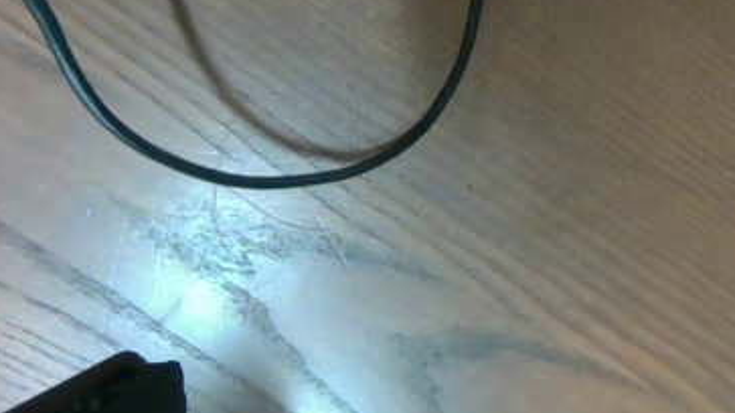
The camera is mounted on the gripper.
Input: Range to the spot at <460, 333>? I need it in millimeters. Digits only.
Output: 277
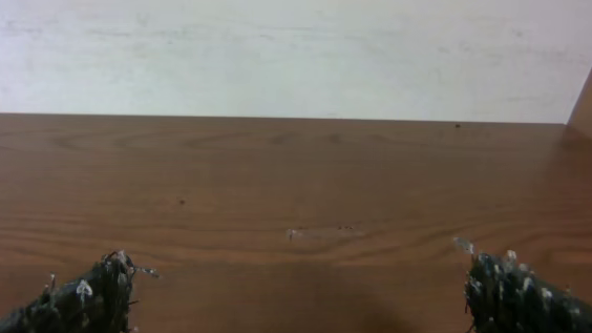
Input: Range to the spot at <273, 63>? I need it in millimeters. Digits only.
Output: 565
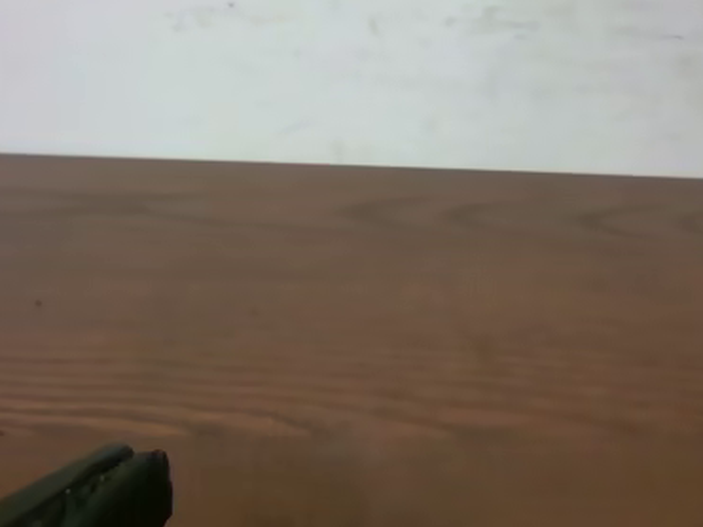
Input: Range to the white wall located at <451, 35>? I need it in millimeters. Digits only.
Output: 548
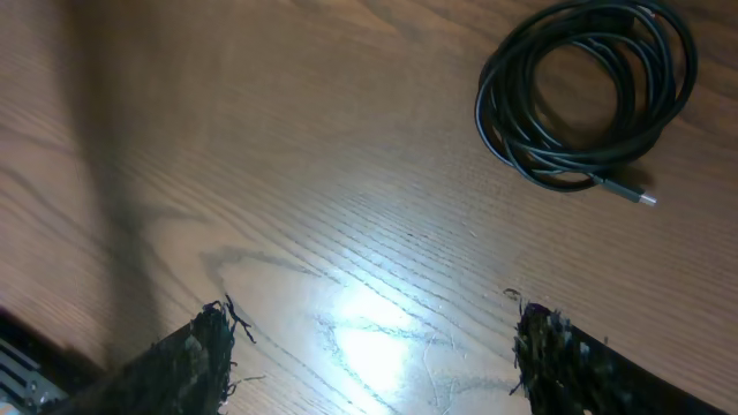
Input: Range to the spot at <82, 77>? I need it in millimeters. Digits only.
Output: 337
